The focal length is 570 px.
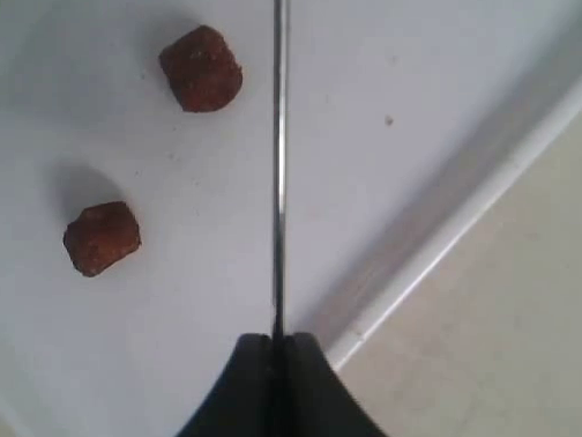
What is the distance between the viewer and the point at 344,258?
19.0 centimetres

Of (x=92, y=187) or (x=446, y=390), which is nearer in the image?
(x=446, y=390)

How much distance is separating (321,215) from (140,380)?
0.293 feet

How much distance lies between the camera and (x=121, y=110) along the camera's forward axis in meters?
0.21

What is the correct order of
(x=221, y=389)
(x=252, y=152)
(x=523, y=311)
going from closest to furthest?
(x=221, y=389) → (x=523, y=311) → (x=252, y=152)

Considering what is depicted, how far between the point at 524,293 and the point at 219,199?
104 mm

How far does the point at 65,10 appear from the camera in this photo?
22.4 centimetres

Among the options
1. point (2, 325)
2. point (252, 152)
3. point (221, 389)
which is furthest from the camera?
point (2, 325)

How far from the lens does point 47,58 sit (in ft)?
0.74

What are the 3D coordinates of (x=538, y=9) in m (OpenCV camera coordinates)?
(0.077, -0.065, 0.181)

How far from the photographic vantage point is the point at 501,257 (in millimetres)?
180

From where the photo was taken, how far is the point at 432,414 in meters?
0.18

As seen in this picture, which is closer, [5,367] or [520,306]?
[520,306]

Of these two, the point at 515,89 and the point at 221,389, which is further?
the point at 515,89

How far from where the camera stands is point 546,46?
0.588 feet

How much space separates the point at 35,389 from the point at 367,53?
0.571 feet

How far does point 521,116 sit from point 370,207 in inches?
2.09

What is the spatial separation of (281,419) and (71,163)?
15.1cm

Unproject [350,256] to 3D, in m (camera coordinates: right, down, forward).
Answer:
(0.020, 0.012, 0.190)

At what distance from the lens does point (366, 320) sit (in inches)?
7.06

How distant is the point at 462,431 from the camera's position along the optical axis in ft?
0.59

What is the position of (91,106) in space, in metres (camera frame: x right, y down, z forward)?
(-0.077, -0.043, 0.218)

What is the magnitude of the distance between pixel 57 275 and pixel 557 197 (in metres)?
0.18
